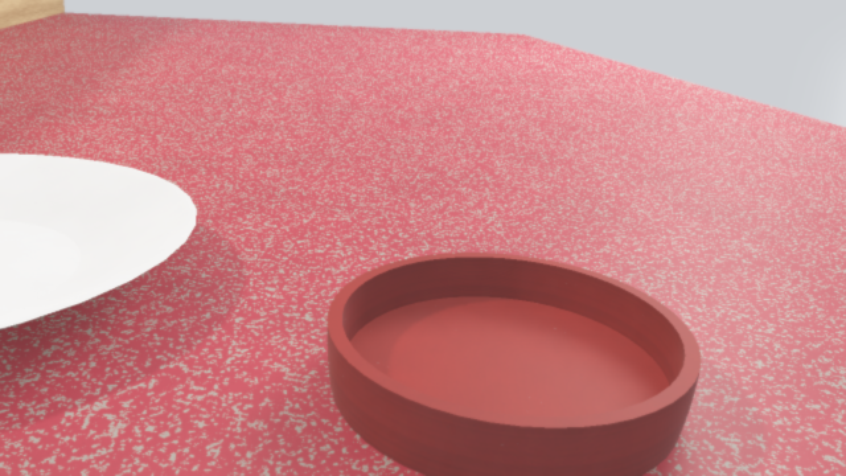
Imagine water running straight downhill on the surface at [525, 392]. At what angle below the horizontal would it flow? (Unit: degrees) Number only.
0

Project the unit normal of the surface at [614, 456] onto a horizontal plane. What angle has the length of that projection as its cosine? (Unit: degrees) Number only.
4

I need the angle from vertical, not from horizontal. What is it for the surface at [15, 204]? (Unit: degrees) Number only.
71

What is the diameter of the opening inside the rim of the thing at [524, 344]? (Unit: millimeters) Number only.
116

